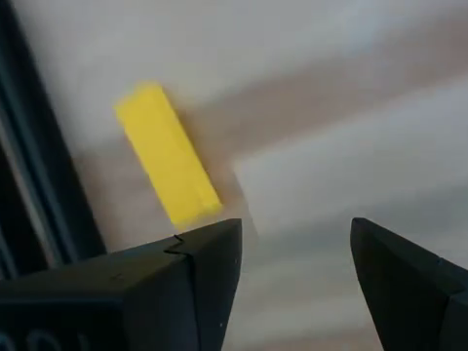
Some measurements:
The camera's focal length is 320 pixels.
Query: Which direction, right or left, do you sweep the yellow bar to get it farther from the gripper, as the camera sees it?
Result: Left
Query: Scanning the gripper right-to-left across the camera view, does it line up with the yellow bar after or before crossing where it is now?
Result: After
